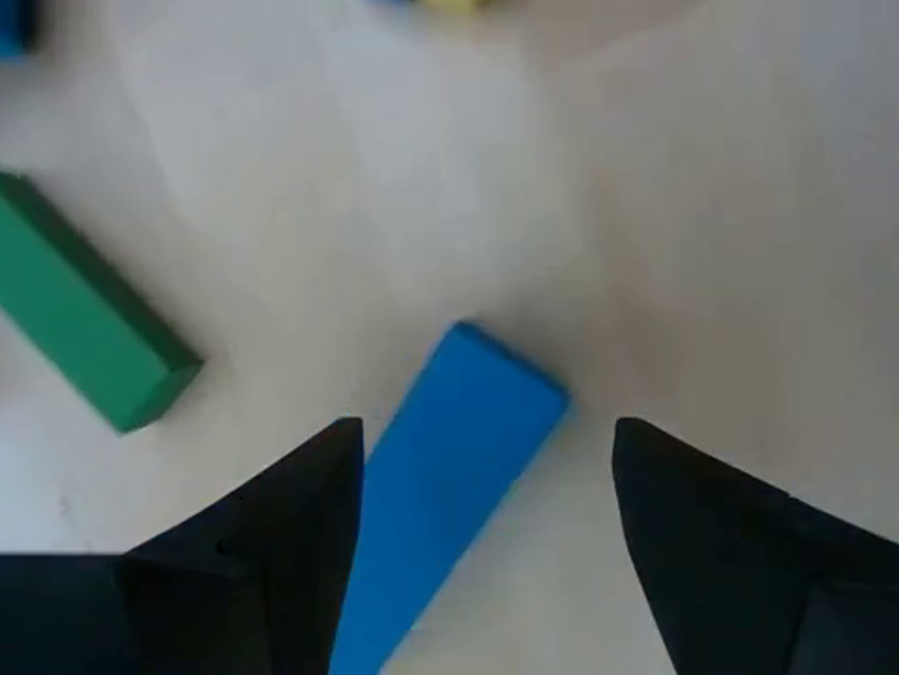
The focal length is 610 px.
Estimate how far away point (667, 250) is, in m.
0.130
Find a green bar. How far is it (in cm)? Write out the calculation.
Position in the image: (42, 272)
Endpoints: (24, 332), (101, 258)
Size in pixels = sqrt((101 - 24)^2 + (332 - 258)^2) = 107 px
Physical size ≈ 2.6 cm
Depth = focal length * physical size / size in pixels = 610 * 2.6 / 107 = 14.8 cm
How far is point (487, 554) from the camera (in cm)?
14.8
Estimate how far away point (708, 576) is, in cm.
7.5
